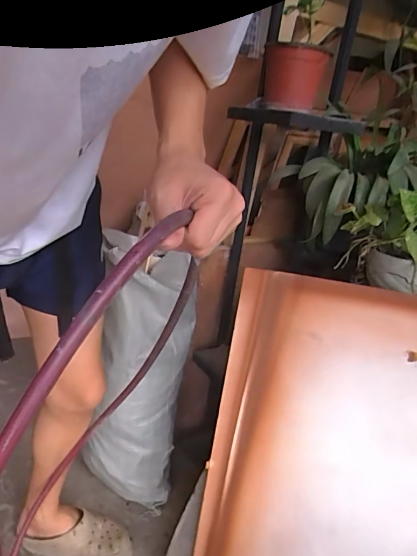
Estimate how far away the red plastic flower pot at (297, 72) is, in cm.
84.7
